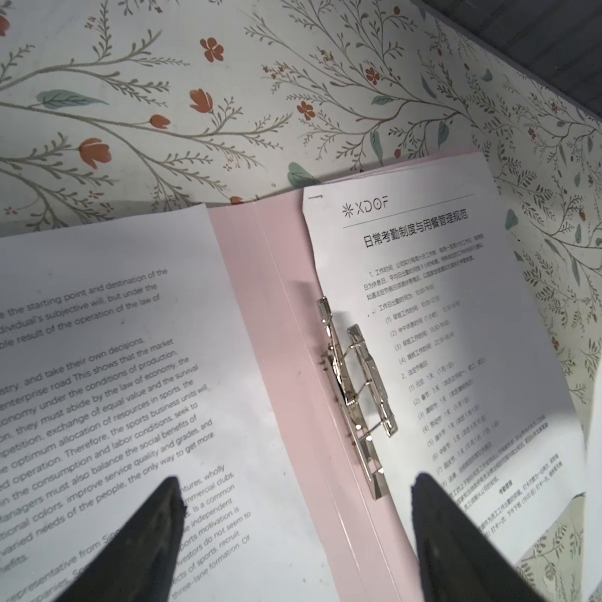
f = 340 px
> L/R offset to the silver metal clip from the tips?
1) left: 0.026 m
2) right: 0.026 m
2
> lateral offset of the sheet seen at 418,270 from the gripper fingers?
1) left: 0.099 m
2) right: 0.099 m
2
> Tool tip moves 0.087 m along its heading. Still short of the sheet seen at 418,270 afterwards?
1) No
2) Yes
2
